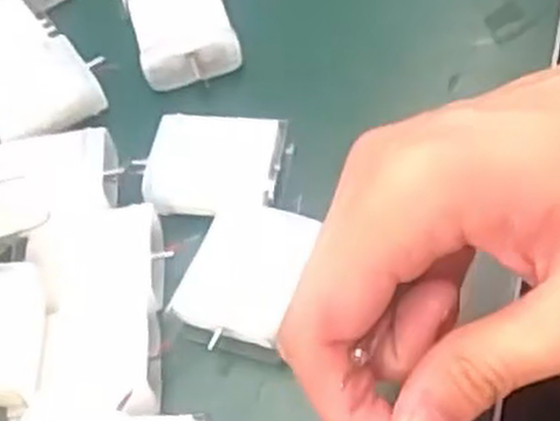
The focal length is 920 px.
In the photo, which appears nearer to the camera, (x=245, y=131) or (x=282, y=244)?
(x=282, y=244)

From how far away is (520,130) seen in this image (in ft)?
0.72

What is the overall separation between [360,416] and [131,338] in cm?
11.4

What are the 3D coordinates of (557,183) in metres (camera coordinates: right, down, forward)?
(0.065, -0.006, 0.211)

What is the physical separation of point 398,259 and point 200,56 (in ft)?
0.70

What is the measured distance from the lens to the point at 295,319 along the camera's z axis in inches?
8.89

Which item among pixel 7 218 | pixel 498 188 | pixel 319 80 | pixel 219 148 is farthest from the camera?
pixel 319 80

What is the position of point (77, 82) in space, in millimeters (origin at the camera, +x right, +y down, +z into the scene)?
(-84, -53, 400)

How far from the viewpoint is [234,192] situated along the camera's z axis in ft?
1.16

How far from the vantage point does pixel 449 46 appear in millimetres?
399

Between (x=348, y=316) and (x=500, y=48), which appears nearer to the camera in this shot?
(x=348, y=316)

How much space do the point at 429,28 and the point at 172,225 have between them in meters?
0.14

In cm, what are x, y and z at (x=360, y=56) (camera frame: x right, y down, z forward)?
(3.5, -6.6, 40.2)

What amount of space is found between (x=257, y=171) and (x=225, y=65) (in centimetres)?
6.8

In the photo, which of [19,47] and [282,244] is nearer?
[282,244]

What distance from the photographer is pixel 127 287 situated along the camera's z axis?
1.068 ft

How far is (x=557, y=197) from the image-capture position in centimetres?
21.0

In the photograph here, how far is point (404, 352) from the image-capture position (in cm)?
23.5

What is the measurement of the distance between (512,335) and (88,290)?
0.541ft

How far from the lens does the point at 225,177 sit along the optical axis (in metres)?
0.36

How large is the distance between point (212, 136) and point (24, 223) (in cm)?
8.8

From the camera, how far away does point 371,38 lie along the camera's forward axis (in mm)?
407

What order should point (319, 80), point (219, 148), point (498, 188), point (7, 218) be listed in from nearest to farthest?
point (498, 188)
point (7, 218)
point (219, 148)
point (319, 80)
